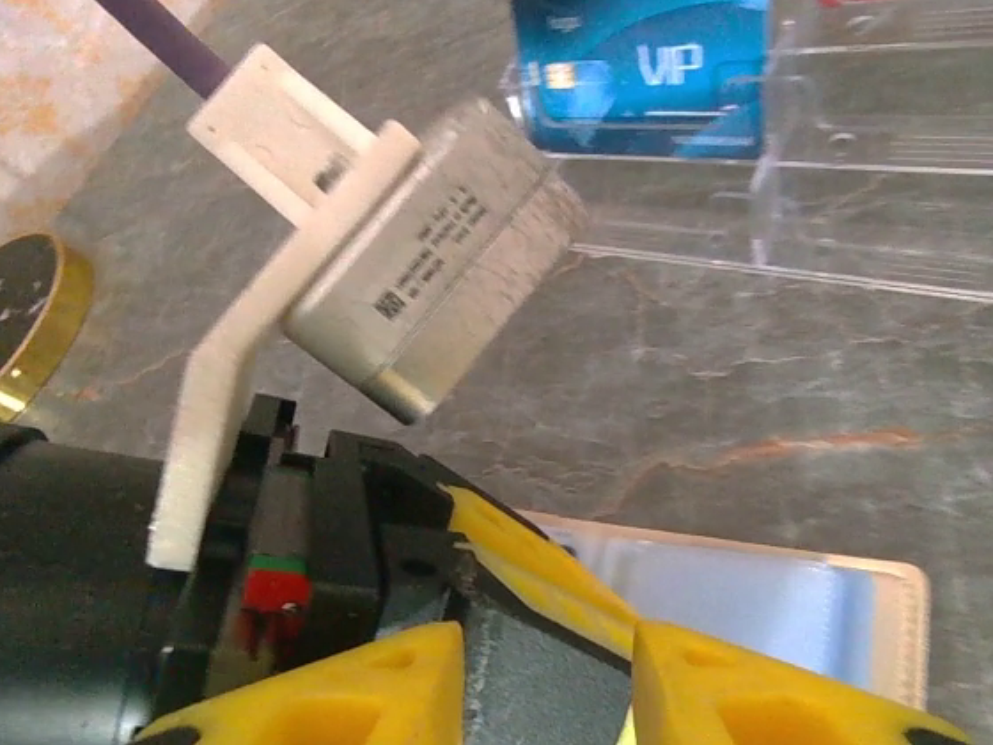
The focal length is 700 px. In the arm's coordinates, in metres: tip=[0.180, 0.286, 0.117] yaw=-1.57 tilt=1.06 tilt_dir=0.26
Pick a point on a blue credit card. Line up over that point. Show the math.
Blue credit card: at (635, 68)
Where the gripper would land: (590, 673)
Error right in the picture ≈ 0.010 m
Error up in the picture ≈ 0.194 m
Picture right, in the arm's axes = (cos(yaw), sin(yaw)) = (cos(-1.57), sin(-1.57)) = (0.001, -1.000)
Picture up, in the arm's axes = (-sin(yaw), cos(yaw)) = (1.000, 0.001)
Move = error right * picture right + error up * picture up = 0.010 * (0.001, -1.000) + 0.194 * (1.000, 0.001) = (0.194, -0.010) m
Target = tip + move = (0.180, 0.286) + (0.194, -0.010) = (0.374, 0.276) m
Distance to move = sqrt(0.194^2 + (-0.010)^2) = 0.194 m
Lined up before the move (within 0.02 m)? 0.194 >= 0.02, so no
